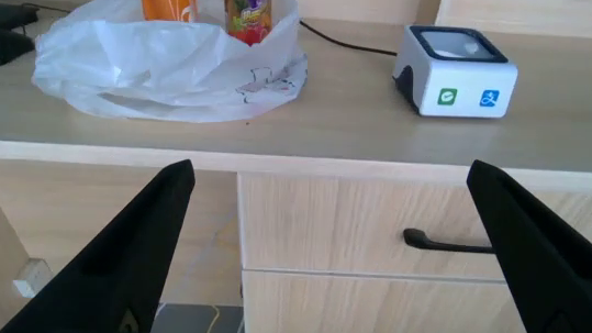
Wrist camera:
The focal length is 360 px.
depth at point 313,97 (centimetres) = 41.3
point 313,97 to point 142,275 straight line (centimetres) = 34.5
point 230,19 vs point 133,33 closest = point 133,33
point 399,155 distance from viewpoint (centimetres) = 31.7
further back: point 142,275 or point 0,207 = point 0,207
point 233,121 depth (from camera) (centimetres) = 35.4
